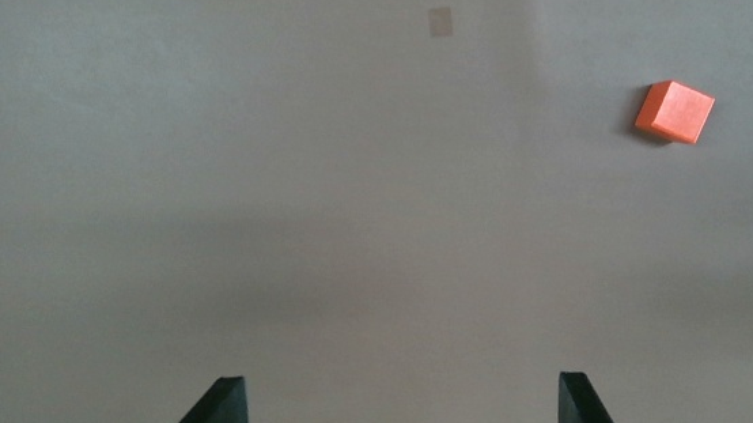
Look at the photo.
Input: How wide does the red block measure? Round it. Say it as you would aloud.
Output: Six centimetres
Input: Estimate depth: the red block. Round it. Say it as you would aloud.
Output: Fifty-two centimetres
